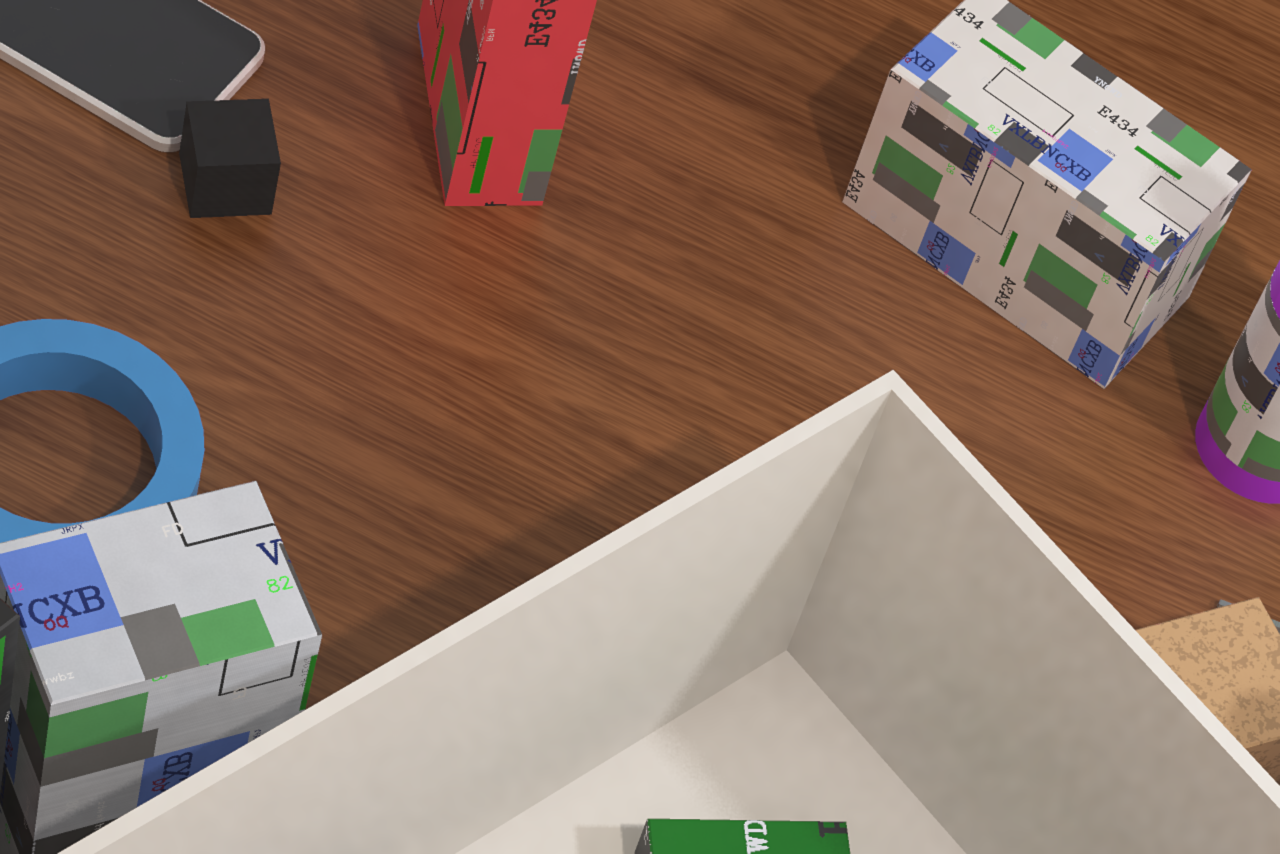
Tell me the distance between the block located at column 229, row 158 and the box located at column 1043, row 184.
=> Looks like 0.31 m.
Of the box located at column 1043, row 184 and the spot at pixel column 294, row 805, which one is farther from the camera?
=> The more distant is the box located at column 1043, row 184.
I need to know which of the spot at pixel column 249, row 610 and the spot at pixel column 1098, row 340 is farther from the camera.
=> The spot at pixel column 1098, row 340 sits farther back.
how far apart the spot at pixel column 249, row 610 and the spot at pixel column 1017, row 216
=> About 0.42 m.
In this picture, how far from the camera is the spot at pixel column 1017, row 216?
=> 1.56 m from the camera.
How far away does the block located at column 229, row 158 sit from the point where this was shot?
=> It's about 1.53 m away.
